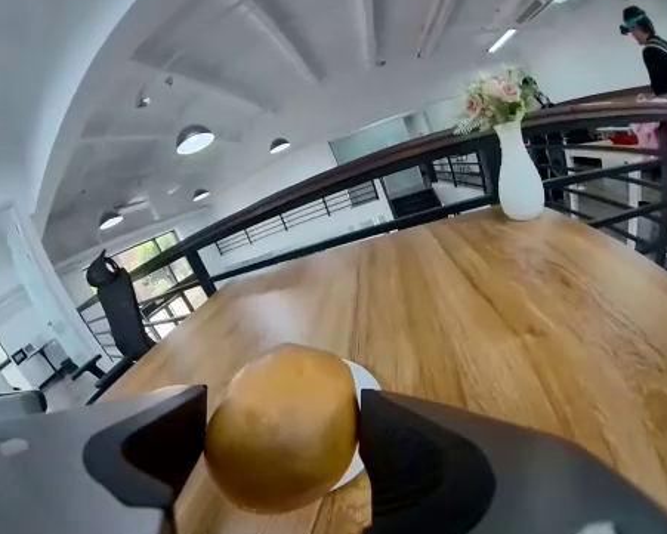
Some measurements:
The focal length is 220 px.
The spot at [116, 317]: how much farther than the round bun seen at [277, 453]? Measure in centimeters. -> approx. 83.5 centimeters
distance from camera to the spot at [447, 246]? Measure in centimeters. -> approx. 46.8 centimeters
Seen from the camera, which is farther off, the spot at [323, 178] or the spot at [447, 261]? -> the spot at [323, 178]
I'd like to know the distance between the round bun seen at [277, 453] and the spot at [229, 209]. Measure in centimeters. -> approx. 715.4 centimeters
